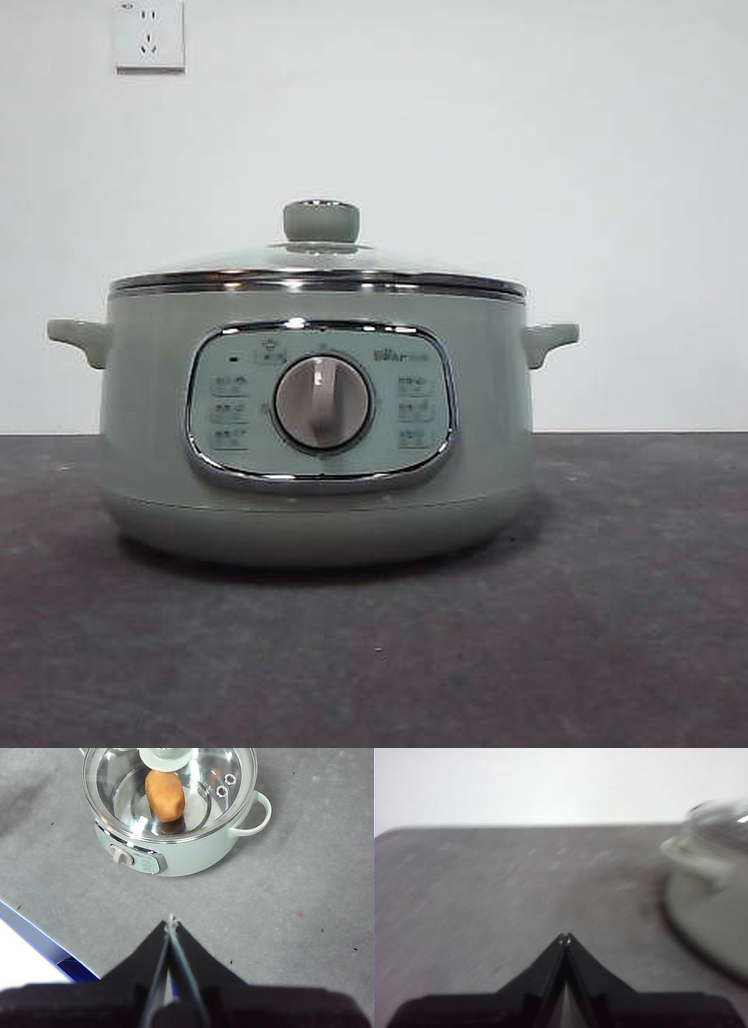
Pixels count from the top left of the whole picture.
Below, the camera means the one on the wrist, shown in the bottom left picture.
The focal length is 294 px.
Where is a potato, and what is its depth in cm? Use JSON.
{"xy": [164, 796], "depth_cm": 42.9}
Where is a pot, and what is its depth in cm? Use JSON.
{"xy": [174, 854], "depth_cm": 39.8}
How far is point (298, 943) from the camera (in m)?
0.449
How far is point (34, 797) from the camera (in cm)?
56.5
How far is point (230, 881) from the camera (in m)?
0.490
